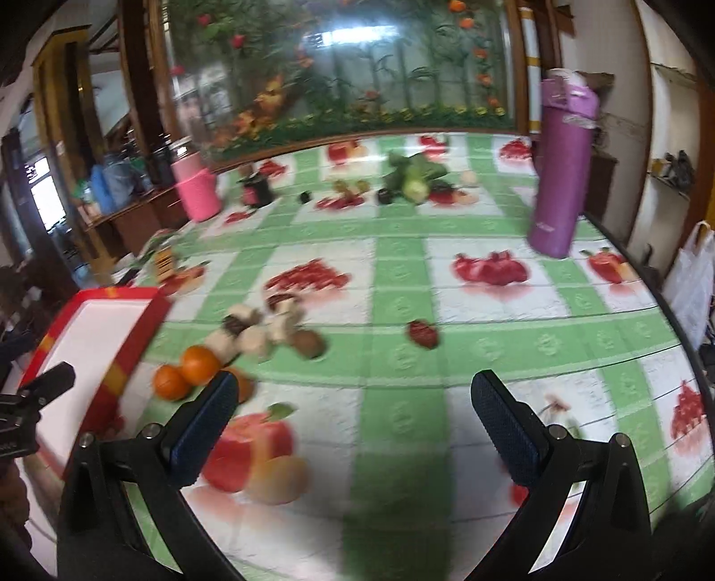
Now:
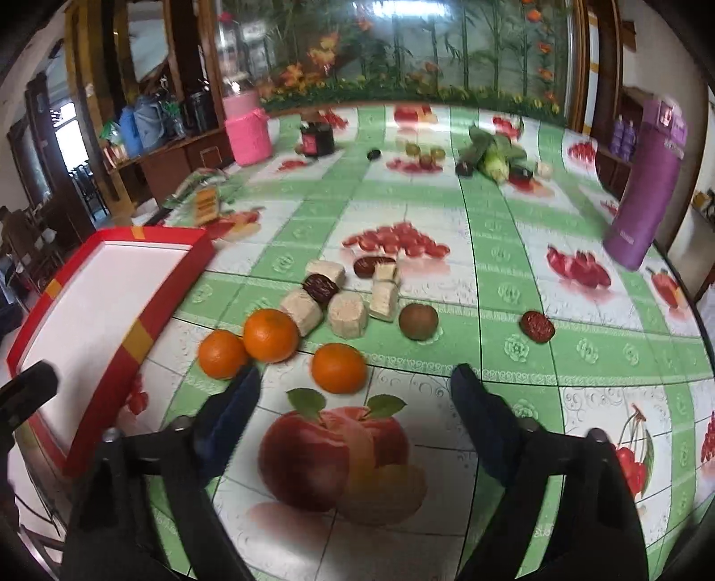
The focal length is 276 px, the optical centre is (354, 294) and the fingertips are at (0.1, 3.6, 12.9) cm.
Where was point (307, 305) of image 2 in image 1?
[224, 339]
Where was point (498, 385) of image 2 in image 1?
[379, 390]
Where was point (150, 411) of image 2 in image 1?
[128, 429]
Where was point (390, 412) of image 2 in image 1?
[282, 416]
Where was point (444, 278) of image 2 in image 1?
[342, 303]
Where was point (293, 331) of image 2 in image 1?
[213, 360]
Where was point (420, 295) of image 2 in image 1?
[317, 321]
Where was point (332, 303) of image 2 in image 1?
[240, 336]
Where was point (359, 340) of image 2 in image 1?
[266, 363]
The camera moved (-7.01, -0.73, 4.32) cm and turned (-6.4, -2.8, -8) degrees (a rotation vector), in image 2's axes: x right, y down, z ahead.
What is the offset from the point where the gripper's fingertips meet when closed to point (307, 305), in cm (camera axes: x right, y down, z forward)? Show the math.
In image 1: (224, 339)
Lens distortion: too large to triangulate
Depth by eye ≈ 17.3 cm
Right of the camera = (x - centre x) × depth / focal length = (307 - 354) × 17.3 / 276 = -2.9 cm
Down from the camera = (y - centre y) × depth / focal length = (305 - 294) × 17.3 / 276 = 0.7 cm
Offset = (right, down, depth) - fingertips = (-2.9, 0.7, 17.3) - (0.1, 3.6, 12.9) = (-3.0, -2.9, 4.4) cm
Between the fingers? no
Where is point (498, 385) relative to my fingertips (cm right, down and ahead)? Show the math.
In image 1: (379, 390)
Lens distortion: too large to triangulate
Depth by eye ≈ 14.6 cm
Right of the camera ≈ 8.9 cm
Down from the camera ≈ 5.6 cm
Offset = (right, down, depth) - fingertips = (8.9, 5.6, 14.6) - (0.1, 3.6, 12.9) = (8.8, 2.0, 1.7) cm
Between the fingers? no
